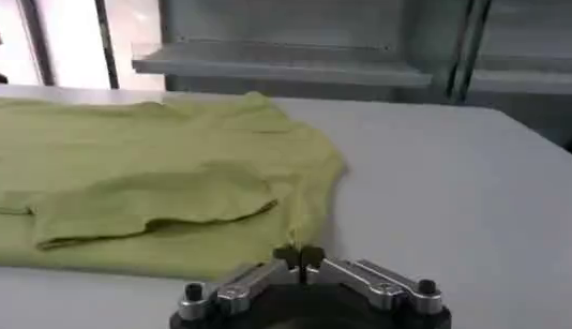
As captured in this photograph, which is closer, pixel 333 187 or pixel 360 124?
pixel 333 187

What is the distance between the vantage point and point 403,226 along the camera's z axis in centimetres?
26.6

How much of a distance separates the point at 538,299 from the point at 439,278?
0.185 feet

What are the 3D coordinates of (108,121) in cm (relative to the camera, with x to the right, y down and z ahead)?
(-21.7, -5.2, 43.7)

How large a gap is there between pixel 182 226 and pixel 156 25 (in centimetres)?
153.6

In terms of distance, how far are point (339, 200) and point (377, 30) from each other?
1223mm

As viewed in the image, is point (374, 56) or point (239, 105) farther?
point (374, 56)

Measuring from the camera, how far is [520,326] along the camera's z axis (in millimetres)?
186

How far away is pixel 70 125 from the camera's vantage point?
1.381 feet

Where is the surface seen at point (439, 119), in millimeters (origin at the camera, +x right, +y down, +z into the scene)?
(219, -64, 502)

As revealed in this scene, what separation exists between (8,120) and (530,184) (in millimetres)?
580

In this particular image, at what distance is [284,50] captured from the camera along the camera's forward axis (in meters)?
1.266

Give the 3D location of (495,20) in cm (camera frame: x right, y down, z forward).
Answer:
(77.4, -52.9, 131.0)

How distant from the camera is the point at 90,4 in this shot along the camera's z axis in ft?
5.172

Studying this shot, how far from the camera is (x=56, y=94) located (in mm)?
531

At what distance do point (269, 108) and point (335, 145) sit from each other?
140 millimetres

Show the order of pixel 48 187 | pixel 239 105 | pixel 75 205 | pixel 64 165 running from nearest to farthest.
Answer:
pixel 75 205 → pixel 48 187 → pixel 64 165 → pixel 239 105

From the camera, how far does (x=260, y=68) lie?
106.4 centimetres

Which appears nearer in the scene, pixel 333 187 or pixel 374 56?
pixel 333 187

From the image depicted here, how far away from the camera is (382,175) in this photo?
13.39 inches

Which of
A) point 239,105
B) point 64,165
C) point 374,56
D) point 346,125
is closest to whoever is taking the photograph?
point 64,165

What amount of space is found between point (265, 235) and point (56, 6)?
1836mm

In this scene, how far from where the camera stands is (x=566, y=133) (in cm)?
143.2
